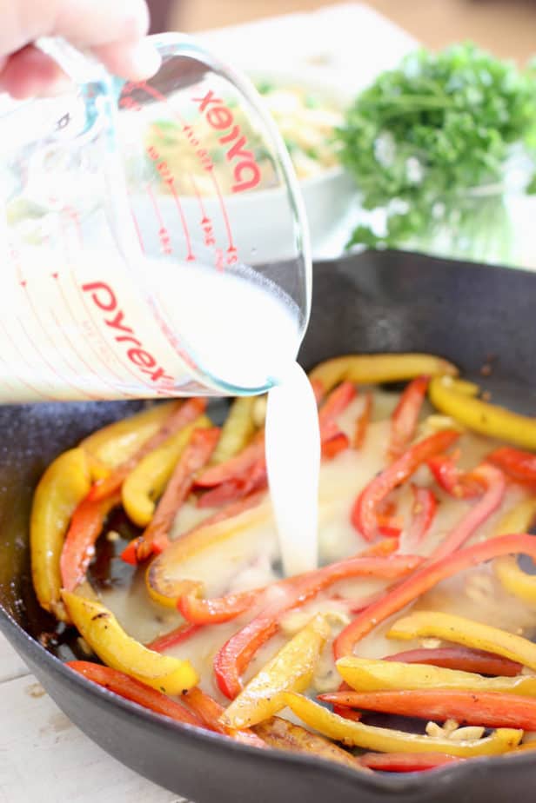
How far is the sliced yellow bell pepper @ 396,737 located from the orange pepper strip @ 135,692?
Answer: 10 centimeters.
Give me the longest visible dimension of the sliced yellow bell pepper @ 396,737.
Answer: 9 centimeters.
